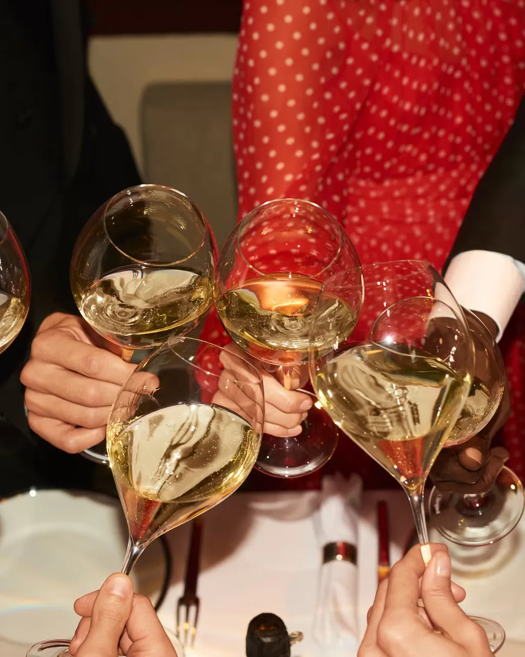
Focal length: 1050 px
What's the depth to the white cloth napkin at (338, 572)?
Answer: 0.807 metres.
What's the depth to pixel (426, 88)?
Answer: 1.037 metres.
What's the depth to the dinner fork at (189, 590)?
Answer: 0.804 metres.
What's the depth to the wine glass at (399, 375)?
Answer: 0.648 metres.
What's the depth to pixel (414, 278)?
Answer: 0.687 metres.
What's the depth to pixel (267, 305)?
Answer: 0.720 metres.
